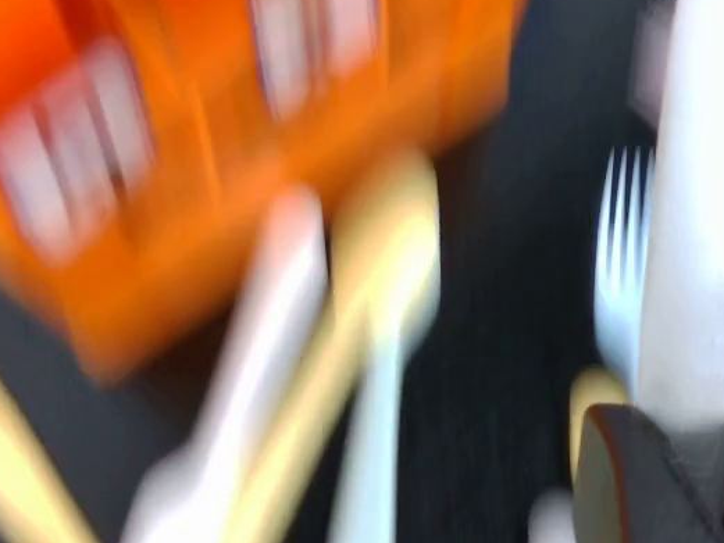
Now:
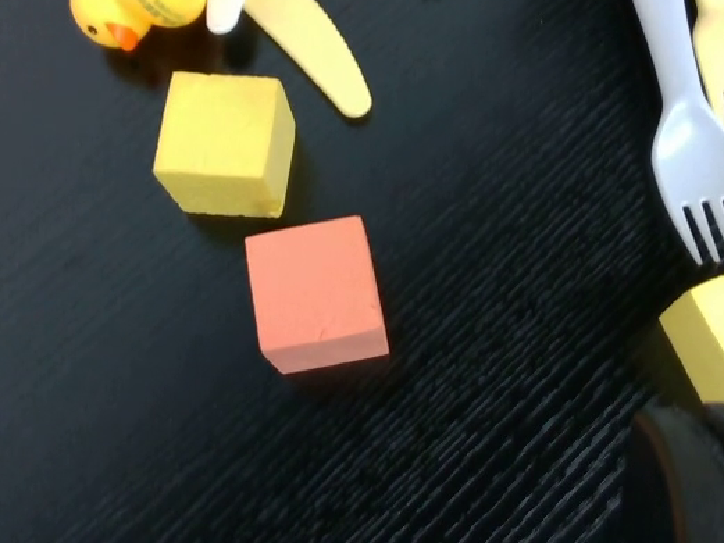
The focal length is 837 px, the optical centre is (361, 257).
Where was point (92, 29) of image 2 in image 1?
out of view
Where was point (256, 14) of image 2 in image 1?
out of view
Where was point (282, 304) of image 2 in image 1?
out of view
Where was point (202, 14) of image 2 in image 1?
out of view
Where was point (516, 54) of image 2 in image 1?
out of view
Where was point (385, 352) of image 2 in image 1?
out of view
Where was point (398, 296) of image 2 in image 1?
out of view
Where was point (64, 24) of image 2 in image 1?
out of view
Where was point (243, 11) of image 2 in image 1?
out of view
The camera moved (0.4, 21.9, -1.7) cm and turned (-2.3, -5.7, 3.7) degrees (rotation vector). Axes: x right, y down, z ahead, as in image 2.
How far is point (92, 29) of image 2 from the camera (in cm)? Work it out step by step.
Same point in image 1: out of view, so can't triangulate
Estimated depth ≈ 29.5 cm
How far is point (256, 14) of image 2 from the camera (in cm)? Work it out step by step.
Same point in image 1: out of view, so can't triangulate
Estimated depth ≈ 30.7 cm
